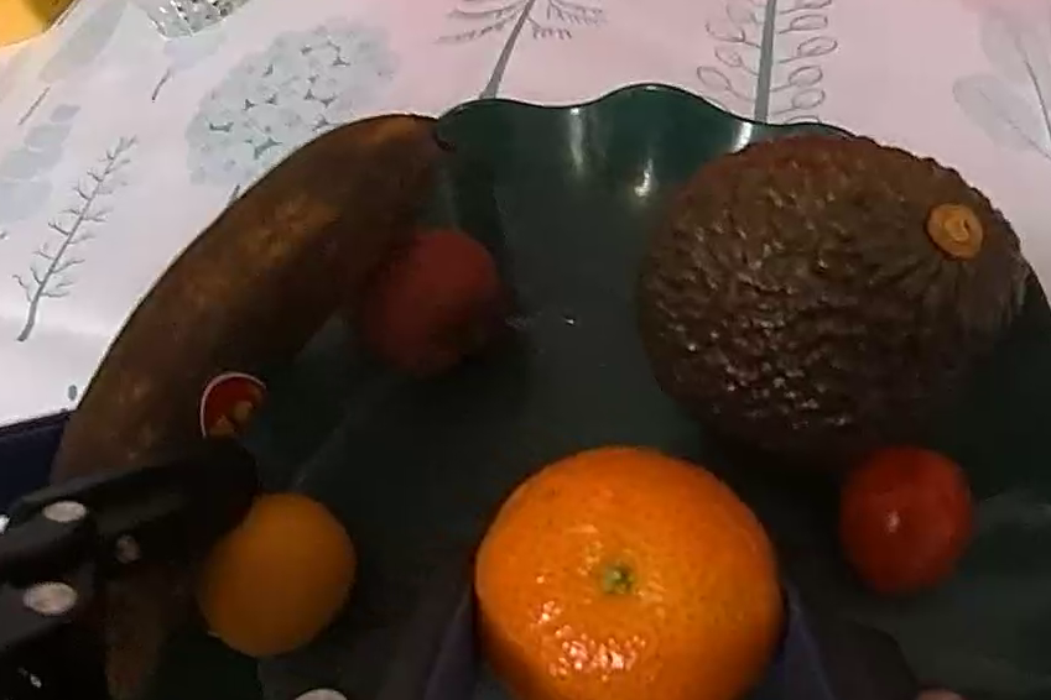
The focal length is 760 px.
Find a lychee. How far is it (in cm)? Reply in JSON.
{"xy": [430, 296], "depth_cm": 15.5}
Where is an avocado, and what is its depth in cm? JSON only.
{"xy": [821, 283], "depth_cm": 10.8}
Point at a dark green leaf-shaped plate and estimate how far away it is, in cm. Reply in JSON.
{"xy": [572, 209], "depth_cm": 18.1}
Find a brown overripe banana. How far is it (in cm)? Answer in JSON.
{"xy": [250, 296], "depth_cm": 13.3}
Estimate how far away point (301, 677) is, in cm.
14.8
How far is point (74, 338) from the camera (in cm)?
21.0
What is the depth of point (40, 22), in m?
0.33
